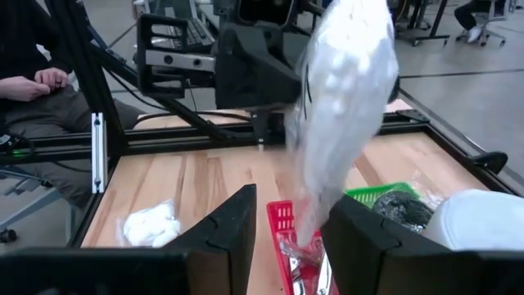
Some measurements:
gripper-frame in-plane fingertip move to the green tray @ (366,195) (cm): right 15.6 / down 16.5
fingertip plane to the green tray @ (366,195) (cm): 27.7
